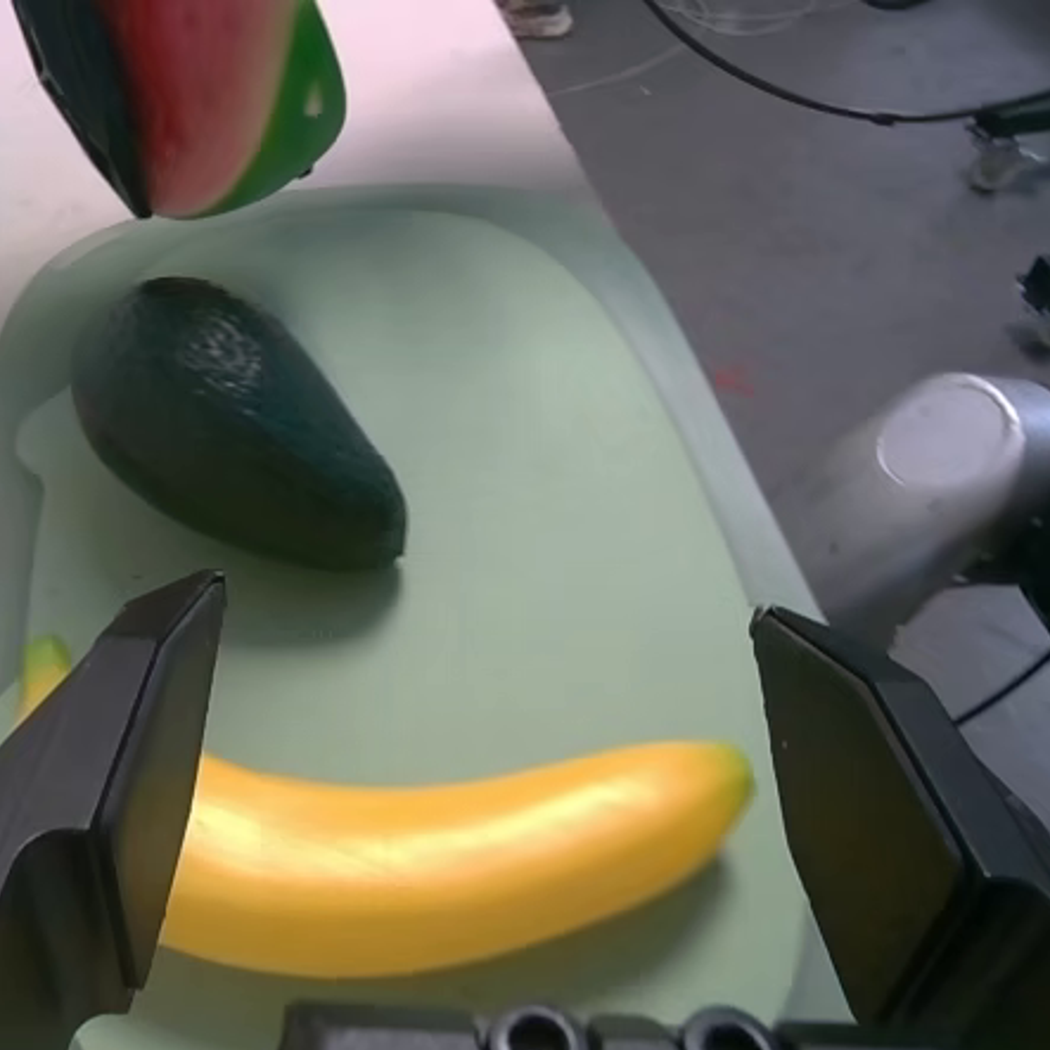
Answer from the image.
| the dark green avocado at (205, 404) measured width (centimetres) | 5.1 |
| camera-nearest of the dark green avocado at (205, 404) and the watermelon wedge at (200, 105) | dark green avocado |
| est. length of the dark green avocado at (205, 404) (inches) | 3.5 |
